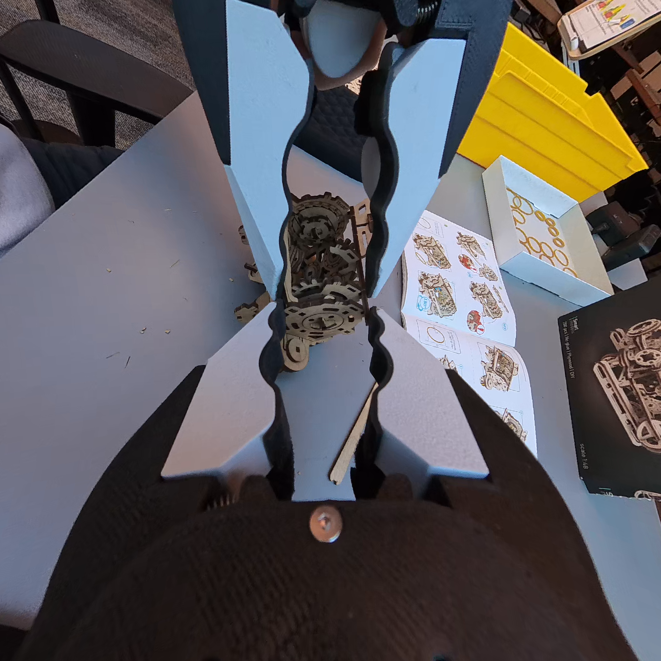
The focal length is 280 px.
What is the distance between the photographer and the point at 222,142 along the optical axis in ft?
0.309

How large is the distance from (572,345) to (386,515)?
0.381 metres

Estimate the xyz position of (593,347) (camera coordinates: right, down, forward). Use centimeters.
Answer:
(28.2, 1.9, 29.8)

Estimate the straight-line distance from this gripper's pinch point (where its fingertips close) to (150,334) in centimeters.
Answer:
11.1

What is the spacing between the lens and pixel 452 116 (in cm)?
10.2

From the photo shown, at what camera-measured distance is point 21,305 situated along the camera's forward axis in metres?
0.151

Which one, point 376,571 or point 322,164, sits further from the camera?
point 322,164

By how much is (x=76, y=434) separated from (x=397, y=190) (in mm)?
192

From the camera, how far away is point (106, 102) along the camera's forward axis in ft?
1.160

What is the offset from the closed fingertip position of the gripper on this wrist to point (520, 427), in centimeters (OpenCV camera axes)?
(17.3, 10.1, 9.7)

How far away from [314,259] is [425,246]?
17.0cm

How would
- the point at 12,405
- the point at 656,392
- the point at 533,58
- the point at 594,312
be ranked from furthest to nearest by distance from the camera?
the point at 533,58 > the point at 594,312 > the point at 656,392 > the point at 12,405

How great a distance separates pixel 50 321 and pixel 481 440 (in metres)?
0.212

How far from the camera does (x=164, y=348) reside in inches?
6.68

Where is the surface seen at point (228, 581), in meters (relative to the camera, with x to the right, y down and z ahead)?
(-0.016, 0.039, 0.043)

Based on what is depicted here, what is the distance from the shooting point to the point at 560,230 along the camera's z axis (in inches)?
17.90

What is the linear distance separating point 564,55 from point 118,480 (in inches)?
58.48

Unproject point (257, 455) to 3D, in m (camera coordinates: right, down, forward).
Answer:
(-0.018, 0.031, 0.069)

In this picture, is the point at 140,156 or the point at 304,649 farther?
the point at 140,156

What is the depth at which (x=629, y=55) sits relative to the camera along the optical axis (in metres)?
2.681

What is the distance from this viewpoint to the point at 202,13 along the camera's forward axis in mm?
76

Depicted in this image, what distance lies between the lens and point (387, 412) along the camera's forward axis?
0.076 m

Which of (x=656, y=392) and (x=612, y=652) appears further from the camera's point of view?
(x=656, y=392)

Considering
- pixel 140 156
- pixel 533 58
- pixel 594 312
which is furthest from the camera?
pixel 533 58

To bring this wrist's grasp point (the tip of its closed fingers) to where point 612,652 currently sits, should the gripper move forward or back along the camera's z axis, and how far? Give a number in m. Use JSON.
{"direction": "back", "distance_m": 0.113}

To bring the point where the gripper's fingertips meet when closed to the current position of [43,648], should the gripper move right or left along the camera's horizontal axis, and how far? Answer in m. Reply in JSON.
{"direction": "left", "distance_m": 0.040}

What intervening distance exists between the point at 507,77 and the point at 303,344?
1.349ft
